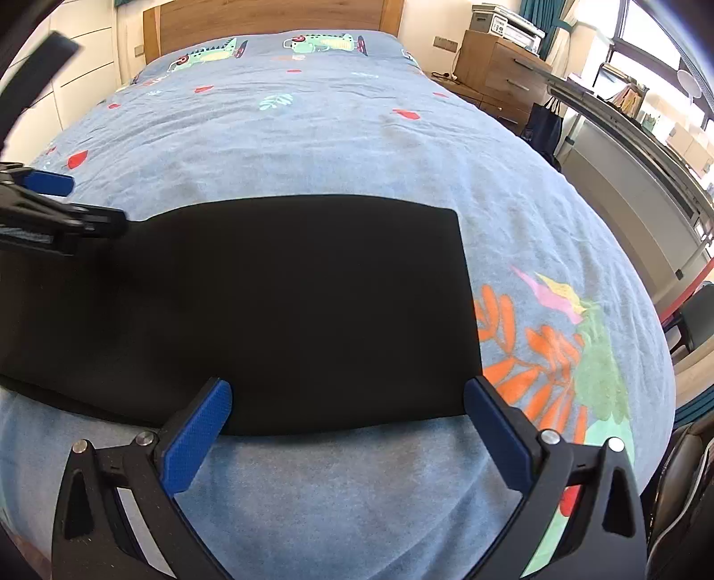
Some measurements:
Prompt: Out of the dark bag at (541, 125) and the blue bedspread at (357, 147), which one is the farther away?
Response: the dark bag

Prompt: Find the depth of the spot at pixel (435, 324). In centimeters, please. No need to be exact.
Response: 12 cm

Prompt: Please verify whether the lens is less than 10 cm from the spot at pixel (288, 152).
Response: no

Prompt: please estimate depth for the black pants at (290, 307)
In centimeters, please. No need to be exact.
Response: 12 cm

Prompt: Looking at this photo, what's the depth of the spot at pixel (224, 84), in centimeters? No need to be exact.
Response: 39 cm

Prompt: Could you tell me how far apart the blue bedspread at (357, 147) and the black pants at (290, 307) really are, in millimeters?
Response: 190 mm

